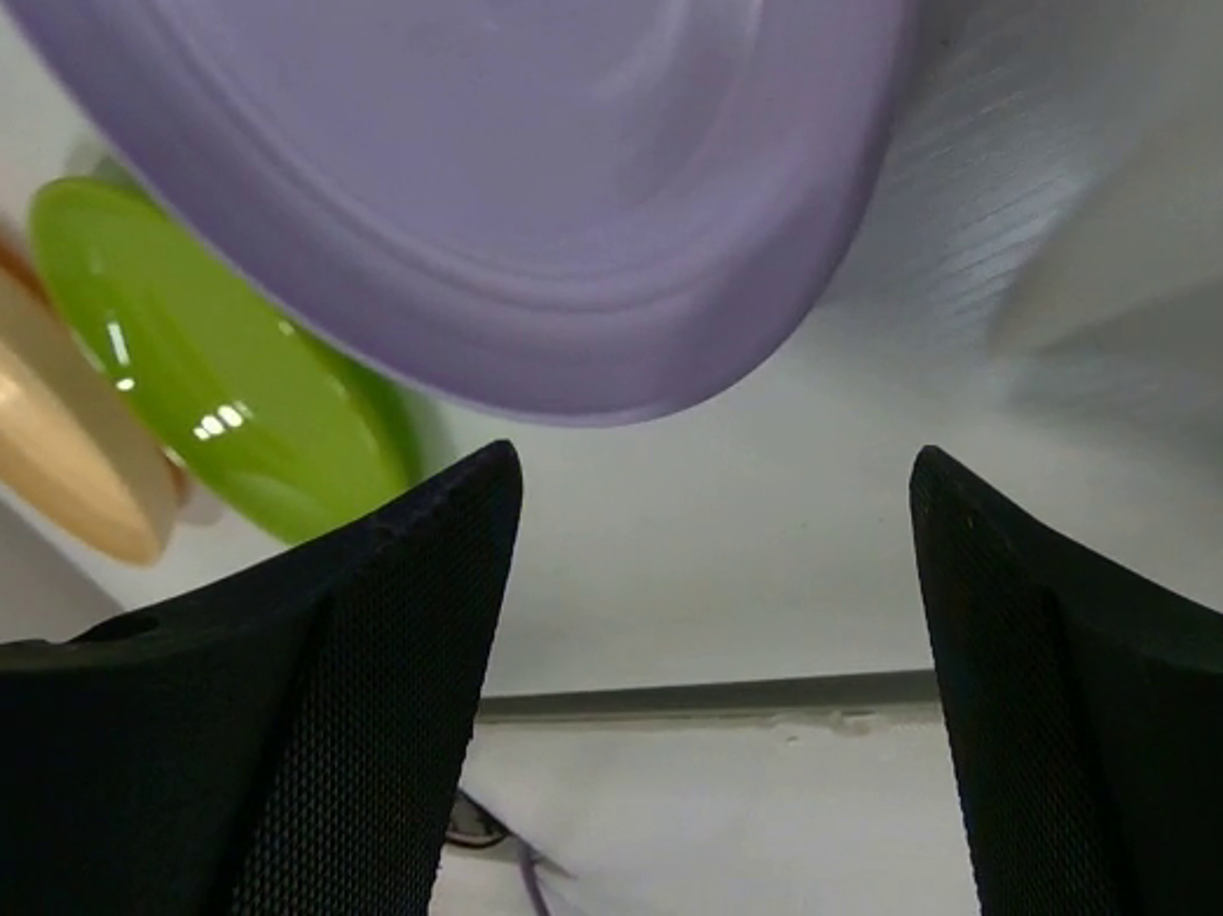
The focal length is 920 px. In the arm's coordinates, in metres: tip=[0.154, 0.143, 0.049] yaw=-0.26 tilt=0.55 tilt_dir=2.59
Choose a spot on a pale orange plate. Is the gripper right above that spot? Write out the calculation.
Pale orange plate: at (33, 378)
Spot straight below the gripper: (811, 346)
Gap right in the picture ~ -0.295 m
Gap up in the picture ~ -0.115 m
Picture right, in the arm's axes = (cos(yaw), sin(yaw)) = (cos(-0.26), sin(-0.26)) = (0.966, -0.257)
Picture up, in the arm's axes = (-sin(yaw), cos(yaw)) = (0.257, 0.966)
Move = gap right * picture right + gap up * picture up = -0.295 * (0.966, -0.257) + (-0.115) * (0.257, 0.966) = (-0.315, -0.035) m
Target = tip + move = (0.154, 0.143) + (-0.315, -0.035) = (-0.161, 0.108) m
Distance to move = sqrt((-0.315)**2 + (-0.035)**2) = 0.317 m
Lined up (within 0.02 m)? 0.317 >= 0.02, so no
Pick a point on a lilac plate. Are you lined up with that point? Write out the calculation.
Lilac plate: at (511, 78)
Spot straight below the gripper: (811, 346)
Gap right in the picture ~ -0.060 m
Gap up in the picture ~ 0.040 m
Picture right, in the arm's axes = (cos(yaw), sin(yaw)) = (cos(-0.26), sin(-0.26)) = (0.966, -0.257)
Picture up, in the arm's axes = (-sin(yaw), cos(yaw)) = (0.257, 0.966)
Move = gap right * picture right + gap up * picture up = -0.060 * (0.966, -0.257) + 0.040 * (0.257, 0.966) = (-0.048, 0.054) m
Target = tip + move = (0.154, 0.143) + (-0.048, 0.054) = (0.106, 0.197) m
Distance to move = sqrt((-0.048)**2 + 0.054**2) = 0.072 m
Lined up (within 0.02 m)? 0.072 >= 0.02, so no
